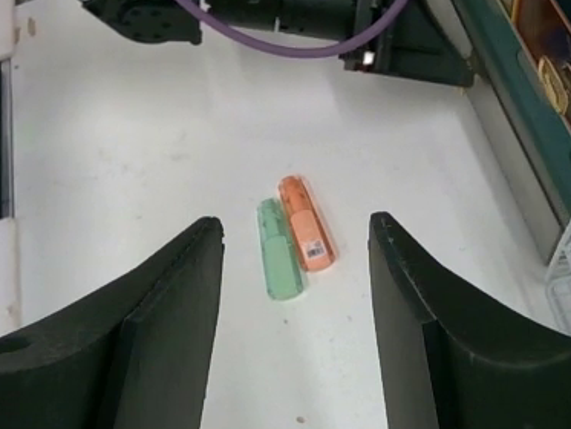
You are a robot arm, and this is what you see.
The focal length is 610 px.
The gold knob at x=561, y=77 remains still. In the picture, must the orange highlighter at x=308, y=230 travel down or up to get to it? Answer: up
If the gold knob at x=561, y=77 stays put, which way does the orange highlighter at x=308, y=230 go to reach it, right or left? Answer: right
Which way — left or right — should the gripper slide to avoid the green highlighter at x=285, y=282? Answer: right
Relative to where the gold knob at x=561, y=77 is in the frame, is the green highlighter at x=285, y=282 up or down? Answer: down
